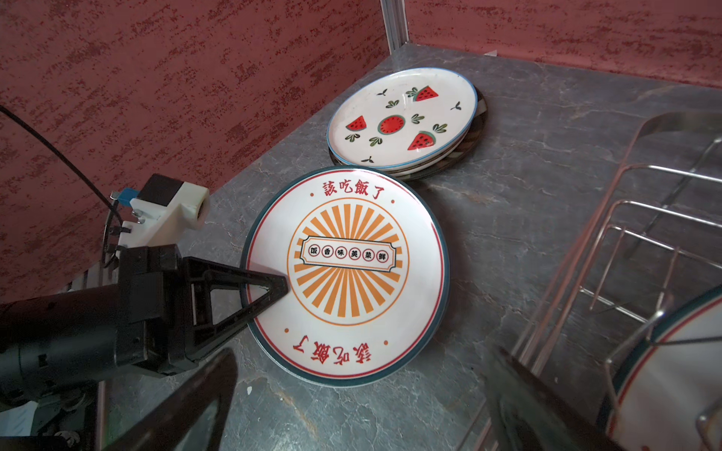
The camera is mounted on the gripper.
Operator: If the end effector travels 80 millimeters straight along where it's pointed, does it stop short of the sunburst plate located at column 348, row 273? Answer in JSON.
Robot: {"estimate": true}
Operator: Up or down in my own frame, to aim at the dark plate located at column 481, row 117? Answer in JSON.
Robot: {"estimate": "up"}
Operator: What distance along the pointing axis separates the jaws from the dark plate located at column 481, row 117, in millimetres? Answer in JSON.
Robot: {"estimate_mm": 280}
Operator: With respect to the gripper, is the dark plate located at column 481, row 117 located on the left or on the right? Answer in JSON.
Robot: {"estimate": "right"}
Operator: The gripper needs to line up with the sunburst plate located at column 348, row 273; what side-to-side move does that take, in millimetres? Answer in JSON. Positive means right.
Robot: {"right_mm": -5}
